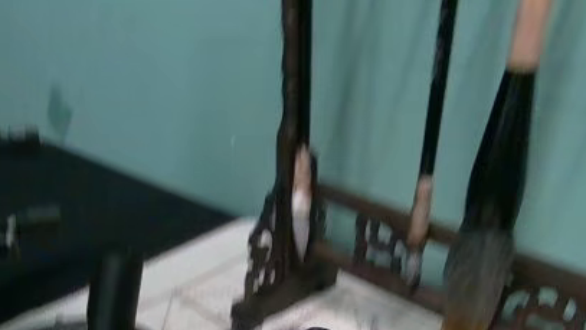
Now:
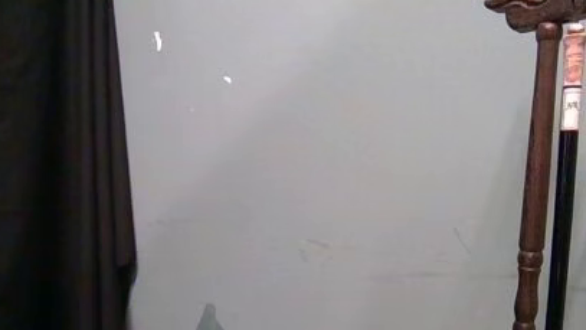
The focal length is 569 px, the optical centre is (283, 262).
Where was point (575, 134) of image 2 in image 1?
out of view
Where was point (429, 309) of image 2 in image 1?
[247, 74]
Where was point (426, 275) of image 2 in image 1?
[242, 41]
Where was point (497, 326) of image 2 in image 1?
hidden
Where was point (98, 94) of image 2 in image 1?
out of view
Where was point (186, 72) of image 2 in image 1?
out of view
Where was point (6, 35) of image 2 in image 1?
out of view
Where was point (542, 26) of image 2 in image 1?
out of view
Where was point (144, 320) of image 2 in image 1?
out of view
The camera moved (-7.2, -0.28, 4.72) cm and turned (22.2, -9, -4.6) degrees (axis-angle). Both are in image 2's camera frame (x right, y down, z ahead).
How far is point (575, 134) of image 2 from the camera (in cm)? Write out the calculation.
In image 1: out of view, so can't triangulate
Depth: about 27.7 cm
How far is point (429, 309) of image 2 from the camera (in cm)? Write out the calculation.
In image 1: (247, 74)
Lens distortion: small
Corrected for the turn = (247, 74) rotated by (-22.2, 9, 4.6) degrees = (343, 302)
Disparity in x = 343 - 429 = -86 px
Pixels from centre = 343 - 283 = 60 px
Depth = (focal length * move right - pixels from centre * move ahead) / disparity = (569 * (-7.2) - 60 * 4.72) / (-86) = (-4096.8 - 283.2) / (-86) = -4380 / (-86) = 50.9 cm
